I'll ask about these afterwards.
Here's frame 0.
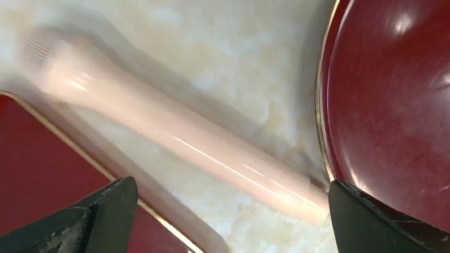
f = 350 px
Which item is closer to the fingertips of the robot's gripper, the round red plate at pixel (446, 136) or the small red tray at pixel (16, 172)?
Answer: the round red plate
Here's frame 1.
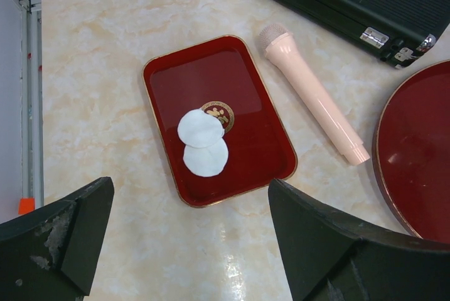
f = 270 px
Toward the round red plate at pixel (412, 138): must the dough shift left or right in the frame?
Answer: right
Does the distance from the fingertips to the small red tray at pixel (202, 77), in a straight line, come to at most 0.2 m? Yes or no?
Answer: no
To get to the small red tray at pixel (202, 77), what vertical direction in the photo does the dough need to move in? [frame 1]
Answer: up
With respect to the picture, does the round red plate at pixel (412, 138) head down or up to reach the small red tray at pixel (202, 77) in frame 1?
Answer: up
